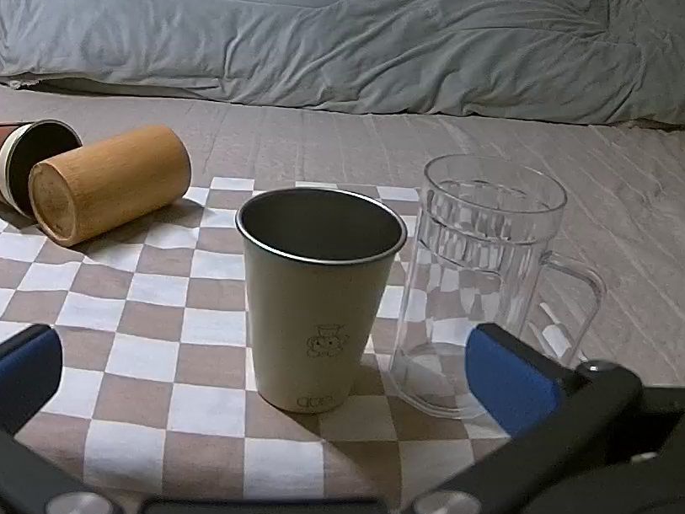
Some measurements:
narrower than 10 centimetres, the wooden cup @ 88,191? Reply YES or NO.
YES.

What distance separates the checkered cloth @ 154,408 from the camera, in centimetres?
~30.9 centimetres.

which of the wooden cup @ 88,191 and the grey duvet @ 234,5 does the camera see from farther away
The grey duvet.

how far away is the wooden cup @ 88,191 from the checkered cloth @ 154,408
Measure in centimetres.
~18.5 centimetres.

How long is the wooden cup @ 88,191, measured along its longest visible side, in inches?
~5.2 inches.

